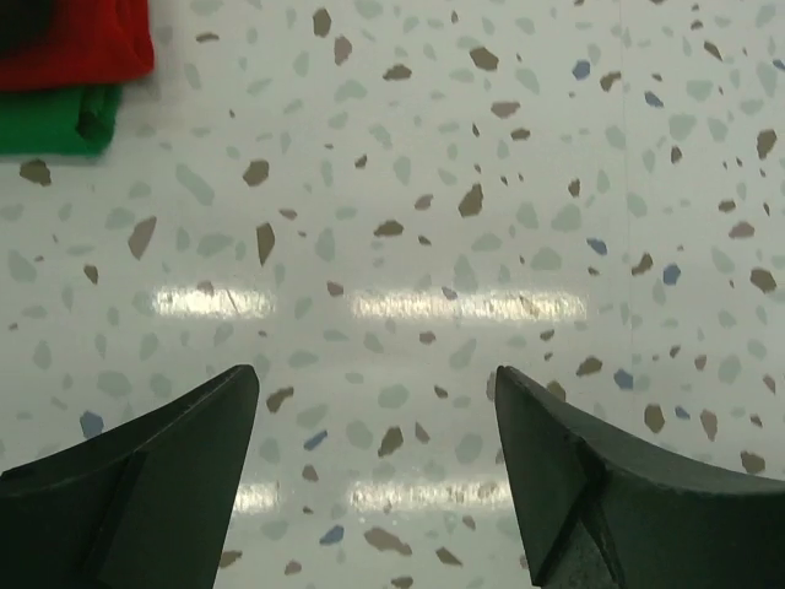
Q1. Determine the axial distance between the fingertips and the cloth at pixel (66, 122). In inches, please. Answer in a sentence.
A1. Only counting the approach direction, the cloth at pixel (66, 122) is forward of the fingertip plane by 6.7 inches.

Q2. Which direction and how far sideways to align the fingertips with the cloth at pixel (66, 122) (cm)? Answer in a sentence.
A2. In the left-right direction, the cloth at pixel (66, 122) is displaced from the claw by 17.7 centimeters left.

